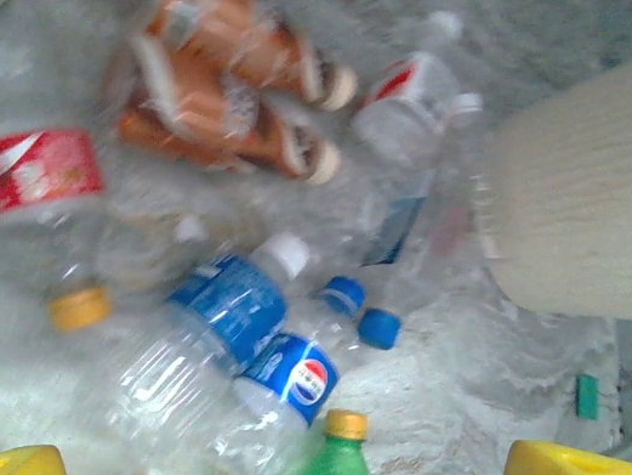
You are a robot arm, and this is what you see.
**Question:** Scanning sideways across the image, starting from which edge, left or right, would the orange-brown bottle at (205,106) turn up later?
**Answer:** right

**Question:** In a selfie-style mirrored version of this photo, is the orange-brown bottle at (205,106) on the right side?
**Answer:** yes

